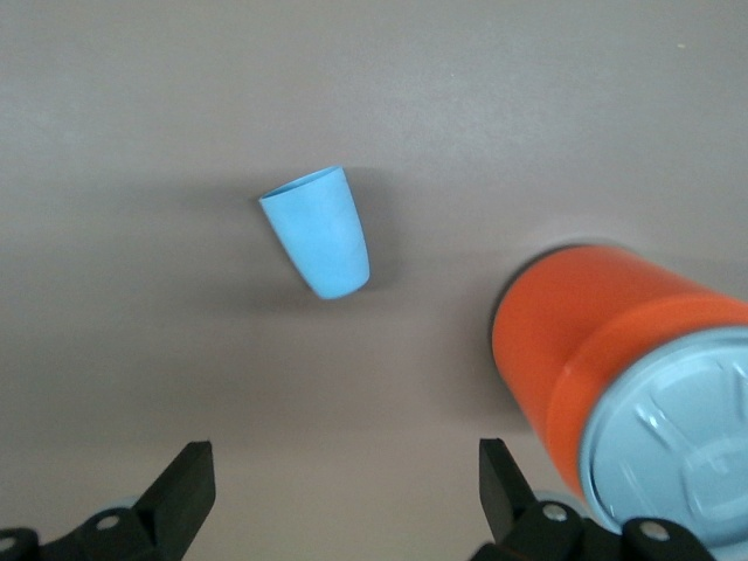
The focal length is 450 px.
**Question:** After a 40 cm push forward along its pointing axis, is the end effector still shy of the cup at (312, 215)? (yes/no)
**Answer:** no

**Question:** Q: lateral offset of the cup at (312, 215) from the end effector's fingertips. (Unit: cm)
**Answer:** left 4.0 cm

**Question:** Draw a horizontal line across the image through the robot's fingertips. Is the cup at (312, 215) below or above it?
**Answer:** above

